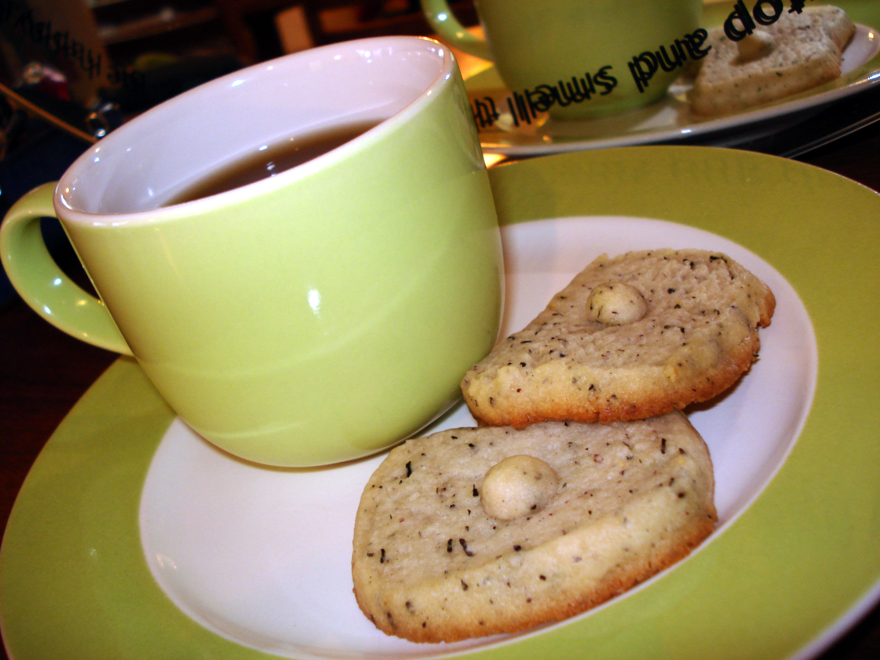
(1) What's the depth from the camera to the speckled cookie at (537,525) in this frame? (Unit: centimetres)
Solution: 15.3 cm
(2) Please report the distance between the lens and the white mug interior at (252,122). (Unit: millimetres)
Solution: 224 mm
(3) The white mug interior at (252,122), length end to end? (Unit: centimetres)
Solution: 9.8 cm
